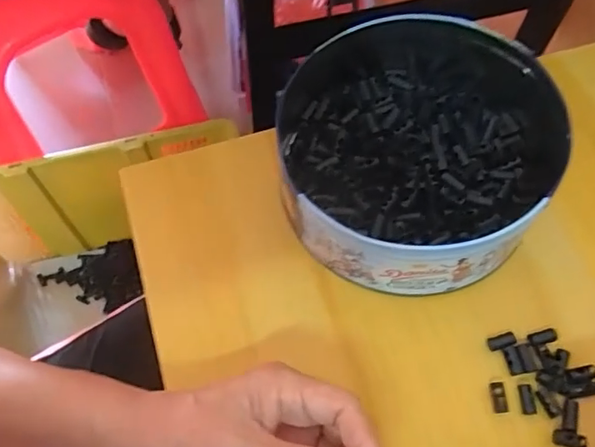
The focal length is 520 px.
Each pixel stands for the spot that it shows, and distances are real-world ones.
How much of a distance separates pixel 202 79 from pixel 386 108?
0.875 meters

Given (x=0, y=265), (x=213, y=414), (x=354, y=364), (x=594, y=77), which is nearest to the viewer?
(x=213, y=414)

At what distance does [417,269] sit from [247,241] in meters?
0.128

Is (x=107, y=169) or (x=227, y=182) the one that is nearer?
(x=227, y=182)

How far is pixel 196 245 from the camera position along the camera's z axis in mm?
394

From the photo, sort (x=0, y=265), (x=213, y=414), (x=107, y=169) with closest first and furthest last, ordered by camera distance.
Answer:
(x=213, y=414) → (x=107, y=169) → (x=0, y=265)

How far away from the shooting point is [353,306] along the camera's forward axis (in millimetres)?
358

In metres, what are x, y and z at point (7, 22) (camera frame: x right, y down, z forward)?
(-0.349, -0.242, 0.630)

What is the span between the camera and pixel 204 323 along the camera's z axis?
0.367 meters

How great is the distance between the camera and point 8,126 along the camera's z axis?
72.4 cm

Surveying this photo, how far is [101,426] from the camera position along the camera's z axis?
0.923ft

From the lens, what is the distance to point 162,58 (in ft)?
2.816

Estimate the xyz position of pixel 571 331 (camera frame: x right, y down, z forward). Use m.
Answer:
(0.182, 0.072, 0.349)

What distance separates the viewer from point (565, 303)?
0.358m

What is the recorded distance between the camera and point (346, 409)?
26.4 centimetres

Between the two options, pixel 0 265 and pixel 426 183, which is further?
pixel 0 265

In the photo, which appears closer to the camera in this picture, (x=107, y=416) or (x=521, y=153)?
(x=107, y=416)

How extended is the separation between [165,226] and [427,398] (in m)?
0.224

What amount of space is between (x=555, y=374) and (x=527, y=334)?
1.13 inches

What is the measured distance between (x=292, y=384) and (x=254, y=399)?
0.021 metres

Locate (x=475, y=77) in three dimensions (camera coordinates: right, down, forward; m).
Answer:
(0.142, -0.116, 0.419)

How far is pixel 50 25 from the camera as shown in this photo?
66.5 cm

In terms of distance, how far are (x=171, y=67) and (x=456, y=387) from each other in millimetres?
728
